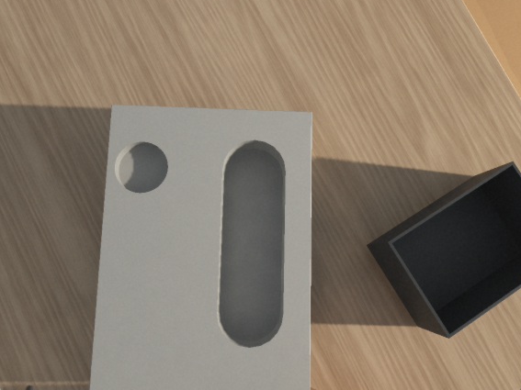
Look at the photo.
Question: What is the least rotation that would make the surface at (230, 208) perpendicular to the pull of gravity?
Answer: around 0 degrees

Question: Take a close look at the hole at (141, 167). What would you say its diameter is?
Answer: around 3.6 cm

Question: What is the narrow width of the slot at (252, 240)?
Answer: around 4.4 cm

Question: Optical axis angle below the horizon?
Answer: around 83 degrees

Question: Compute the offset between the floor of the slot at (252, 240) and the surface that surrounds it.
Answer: around 2.8 cm

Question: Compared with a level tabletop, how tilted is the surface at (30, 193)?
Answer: around 0 degrees

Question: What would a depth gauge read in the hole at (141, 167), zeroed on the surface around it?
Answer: around 1.1 cm

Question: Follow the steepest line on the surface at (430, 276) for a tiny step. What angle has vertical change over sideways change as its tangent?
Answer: around 0 degrees

